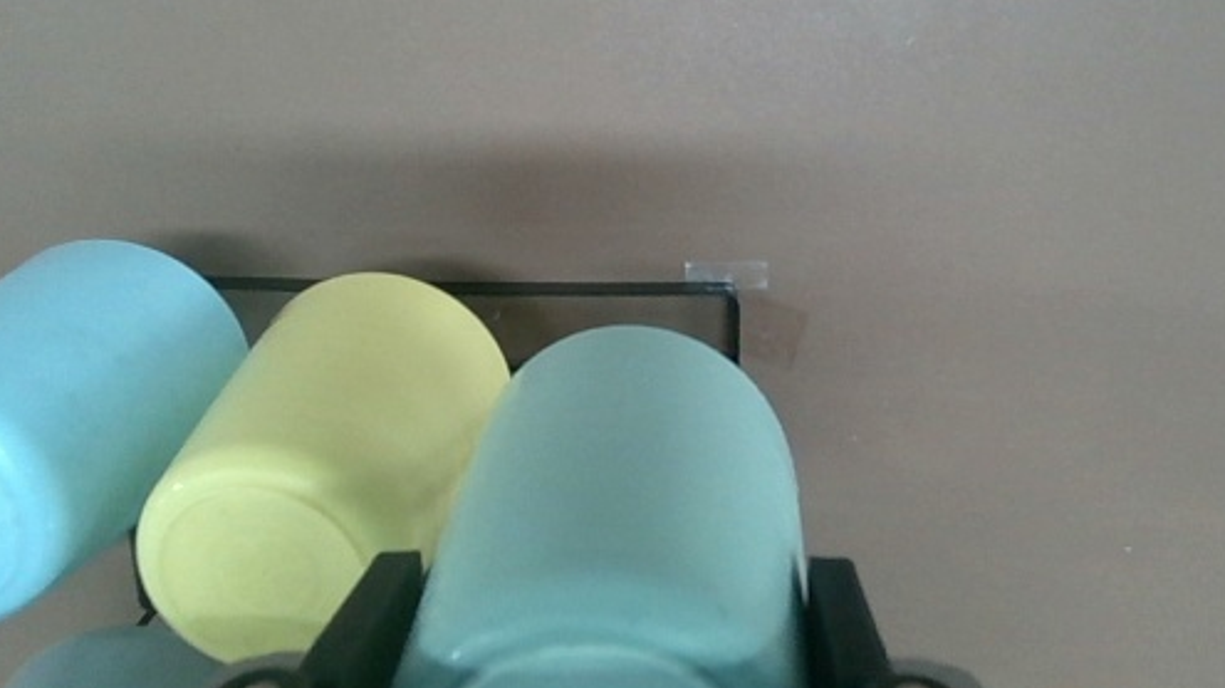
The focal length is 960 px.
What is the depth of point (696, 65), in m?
0.337
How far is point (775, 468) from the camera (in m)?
0.181
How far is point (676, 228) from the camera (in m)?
0.349
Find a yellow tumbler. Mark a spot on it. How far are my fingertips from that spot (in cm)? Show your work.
Where the fingertips would meet: pixel (621, 602), depth ≈ 16.4 cm
Yellow tumbler: pixel (327, 459), depth ≈ 20.0 cm
Ahead = object depth − fingertip depth = 20.0 − 16.4 = 3.6 cm
Right of the fingertips ≈ -6.4 cm
Down from the fingertips ≈ -1.7 cm
Straight-line distance = √(ahead² + right² + down²) = √(3.6² + (-6.4)² + (-1.7)²) = 7.5 cm
